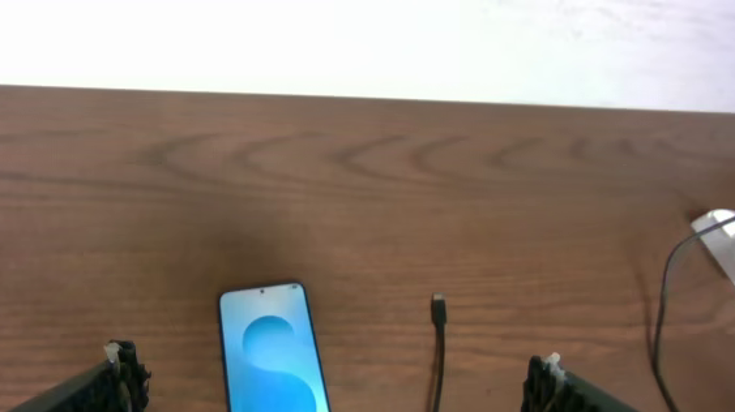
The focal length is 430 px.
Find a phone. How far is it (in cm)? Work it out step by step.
Pixel: (277, 398)
Opposite edges: (226, 385), (321, 375)
Size in pixels = sqrt((321 - 226)**2 + (385 - 375)**2) = 96 px
Real size ~ 7.4 cm
Depth = focal length * real size / size in pixels = 430 * 7.4 / 96 = 33.1 cm
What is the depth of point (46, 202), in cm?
37.8
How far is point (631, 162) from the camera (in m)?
0.583
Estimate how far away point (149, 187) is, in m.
0.408
